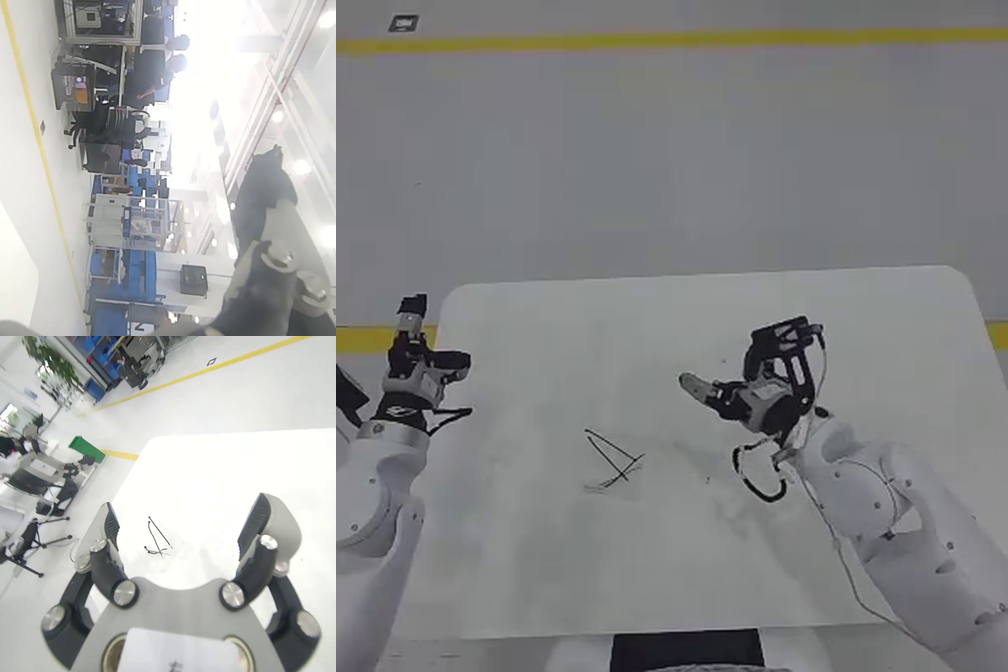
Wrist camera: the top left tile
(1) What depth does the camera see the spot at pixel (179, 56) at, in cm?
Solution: 378.0 cm
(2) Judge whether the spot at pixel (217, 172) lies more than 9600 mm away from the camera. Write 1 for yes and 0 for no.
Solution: 0
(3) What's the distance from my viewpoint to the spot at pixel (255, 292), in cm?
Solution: 8.4 cm
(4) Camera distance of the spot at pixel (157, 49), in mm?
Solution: 3577 mm
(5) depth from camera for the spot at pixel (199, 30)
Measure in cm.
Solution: 587.6 cm
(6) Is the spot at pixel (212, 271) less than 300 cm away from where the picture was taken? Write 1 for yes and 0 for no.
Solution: 0
